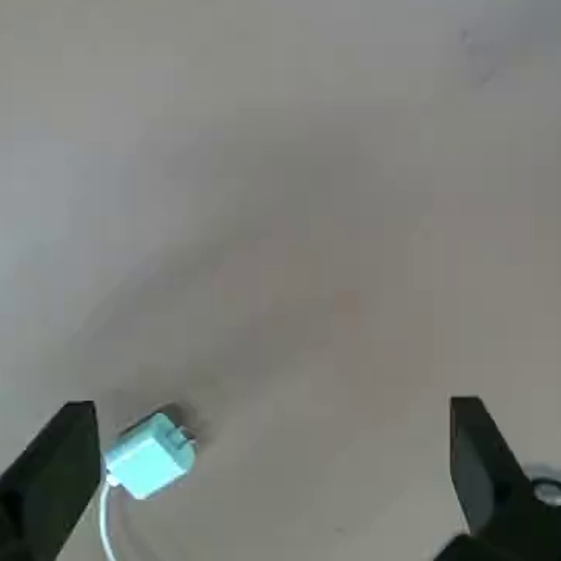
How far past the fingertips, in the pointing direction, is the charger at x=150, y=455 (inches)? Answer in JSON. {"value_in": 8.9}
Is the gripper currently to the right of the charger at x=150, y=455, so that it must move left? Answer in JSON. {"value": true}
